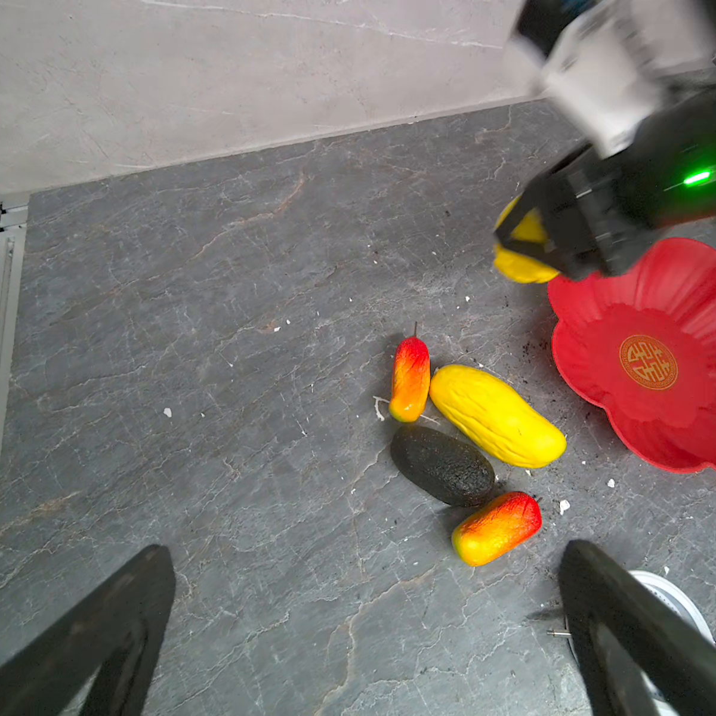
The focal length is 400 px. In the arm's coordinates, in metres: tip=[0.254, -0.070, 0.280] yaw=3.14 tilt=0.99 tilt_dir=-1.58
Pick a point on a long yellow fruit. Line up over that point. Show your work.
Long yellow fruit: pixel (478, 401)
Spot straight below the gripper: (363, 586)
Error right in the image: about 0.104 m
Error up in the image: about 0.134 m
Image right, in the arm's axes = (cos(yaw), sin(yaw)) = (cos(3.14), sin(3.14)) = (-1.000, 0.002)
Image up, in the arm's axes = (-sin(yaw), cos(yaw)) = (-0.002, -1.000)
Move = error right * image right + error up * image up = 0.104 * (-1.000, 0.002) + 0.134 * (-0.002, -1.000) = (-0.104, -0.134) m
Goal = tip + move = (0.254, -0.070) + (-0.104, -0.134) = (0.150, -0.204) m
Distance to move = sqrt((-0.104)^2 + (-0.134)^2) = 0.170 m
Lined up to begin with (within 0.02 m)? 0.170 >= 0.02, so no
